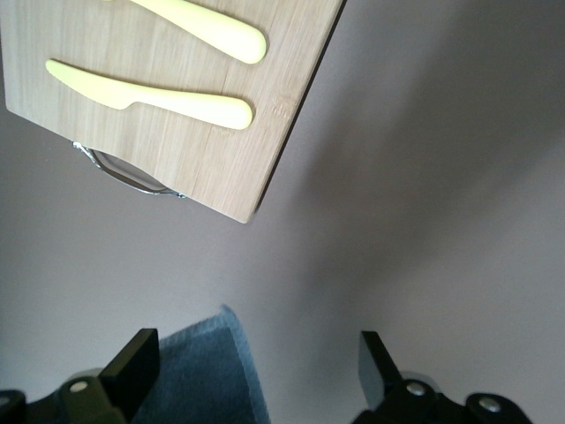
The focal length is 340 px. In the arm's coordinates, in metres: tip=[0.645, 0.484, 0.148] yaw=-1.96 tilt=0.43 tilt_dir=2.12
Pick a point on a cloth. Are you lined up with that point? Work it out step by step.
Cloth: at (207, 383)
Where the gripper would land: (262, 337)
Offset right in the image ≈ -0.017 m
Offset up in the image ≈ -0.005 m
Image right, in the arm's axes = (cos(yaw), sin(yaw)) = (cos(-1.96), sin(-1.96)) = (-0.379, -0.925)
Image up, in the arm's axes = (-sin(yaw), cos(yaw)) = (0.925, -0.379)
Move = offset right × image right + offset up × image up = -0.017 × (-0.379, -0.925) + (-0.005) × (0.925, -0.379) = (0.002, 0.018) m
Target = tip + move = (0.645, 0.484) + (0.002, 0.018) = (0.647, 0.502) m
Distance to move = √(0.002² + 0.018²) = 0.018 m
Lined up (within 0.02 m)? 0.018 < 0.02, so yes
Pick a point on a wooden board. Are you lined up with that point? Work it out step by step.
Wooden board: at (216, 165)
Where the gripper would land: (262, 337)
Offset right in the image ≈ -0.078 m
Offset up in the image ≈ 0.039 m
Image right, in the arm's axes = (cos(yaw), sin(yaw)) = (cos(-1.96), sin(-1.96)) = (-0.379, -0.925)
Image up, in the arm's axes = (-sin(yaw), cos(yaw)) = (0.925, -0.379)
Move = offset right × image right + offset up × image up = -0.078 × (-0.379, -0.925) + 0.039 × (0.925, -0.379) = (0.066, 0.057) m
Target = tip + move = (0.645, 0.484) + (0.066, 0.057) = (0.711, 0.541) m
Distance to move = √(0.066² + 0.057²) = 0.087 m
Lined up (within 0.02 m)? 0.087 ≥ 0.02, so no
